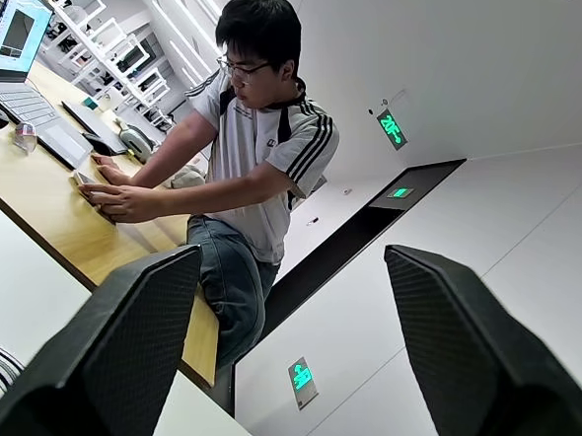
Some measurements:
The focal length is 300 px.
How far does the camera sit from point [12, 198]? Roughly 470 mm from the viewpoint.
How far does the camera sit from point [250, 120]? Roughly 959 mm from the viewpoint.
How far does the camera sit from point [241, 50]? Roughly 788 mm from the viewpoint.
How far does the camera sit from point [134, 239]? Roughly 739 mm from the viewpoint.
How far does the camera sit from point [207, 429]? Roughly 435 mm from the viewpoint.
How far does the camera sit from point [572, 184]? Roughly 1371 mm from the viewpoint.
